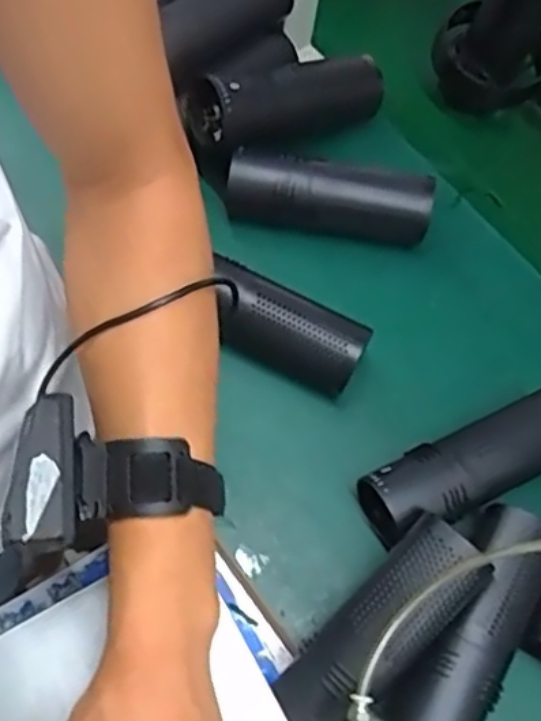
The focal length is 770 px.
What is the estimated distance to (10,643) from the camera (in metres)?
0.377

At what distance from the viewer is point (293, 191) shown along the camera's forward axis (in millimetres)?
621

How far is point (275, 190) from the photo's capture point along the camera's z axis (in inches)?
24.45

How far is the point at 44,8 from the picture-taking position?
0.889ft

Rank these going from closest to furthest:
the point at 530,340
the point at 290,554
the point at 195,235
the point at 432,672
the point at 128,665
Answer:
the point at 128,665 < the point at 195,235 < the point at 432,672 < the point at 290,554 < the point at 530,340

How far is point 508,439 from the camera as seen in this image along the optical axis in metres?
0.542

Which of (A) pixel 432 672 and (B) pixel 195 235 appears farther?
(A) pixel 432 672

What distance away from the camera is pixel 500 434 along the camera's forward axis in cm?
54.2

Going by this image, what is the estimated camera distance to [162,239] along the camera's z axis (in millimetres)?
350

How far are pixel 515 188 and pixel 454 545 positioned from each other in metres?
0.363

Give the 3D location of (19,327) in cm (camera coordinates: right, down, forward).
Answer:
(-12.8, -1.7, 38.2)

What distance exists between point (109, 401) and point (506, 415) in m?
0.315

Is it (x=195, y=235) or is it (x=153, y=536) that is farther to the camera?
(x=195, y=235)

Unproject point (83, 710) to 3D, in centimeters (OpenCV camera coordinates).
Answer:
(-8.0, 15.1, 31.9)

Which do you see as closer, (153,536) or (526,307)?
(153,536)

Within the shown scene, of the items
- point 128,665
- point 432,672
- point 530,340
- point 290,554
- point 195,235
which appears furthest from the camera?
point 530,340

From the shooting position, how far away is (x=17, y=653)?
0.375m

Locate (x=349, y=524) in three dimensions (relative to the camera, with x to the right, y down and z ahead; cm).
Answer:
(5.7, 11.9, 55.9)

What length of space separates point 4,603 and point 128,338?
0.281 m

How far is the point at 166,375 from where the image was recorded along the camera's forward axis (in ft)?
1.133

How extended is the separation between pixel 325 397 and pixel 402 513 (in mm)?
119

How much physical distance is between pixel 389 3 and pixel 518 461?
0.483 meters

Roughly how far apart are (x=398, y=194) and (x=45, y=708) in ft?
1.441
